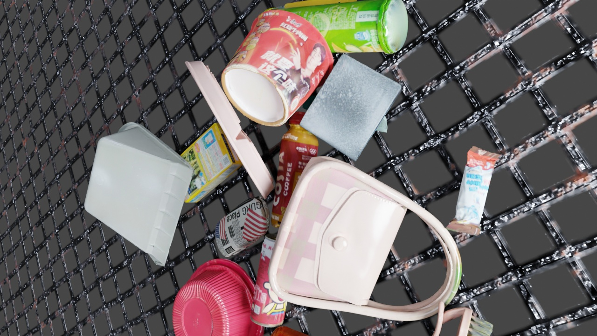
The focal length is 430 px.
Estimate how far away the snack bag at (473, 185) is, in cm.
51.0
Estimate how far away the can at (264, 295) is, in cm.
66.4
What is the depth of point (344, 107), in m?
0.587
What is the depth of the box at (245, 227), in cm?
69.9
